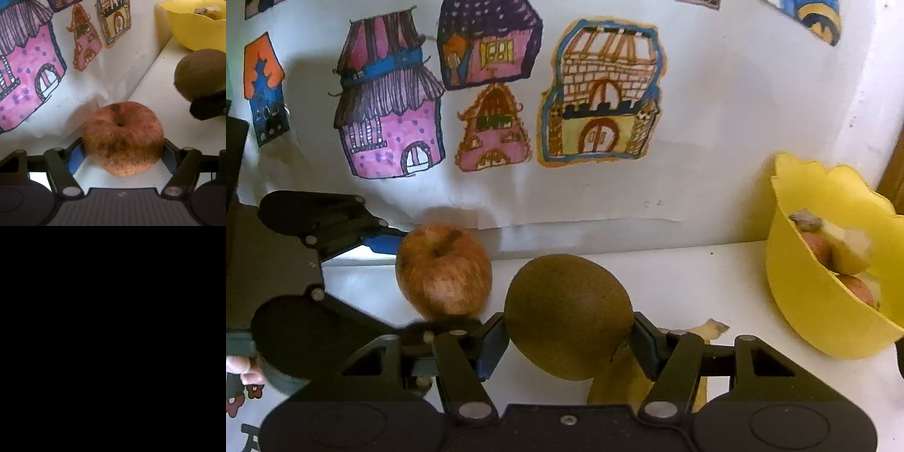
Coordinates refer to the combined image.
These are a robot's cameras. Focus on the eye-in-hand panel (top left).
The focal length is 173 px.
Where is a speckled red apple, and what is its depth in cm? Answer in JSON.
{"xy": [123, 138], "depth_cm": 11.5}
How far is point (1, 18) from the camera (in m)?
0.077
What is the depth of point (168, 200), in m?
0.053
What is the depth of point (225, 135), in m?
0.163
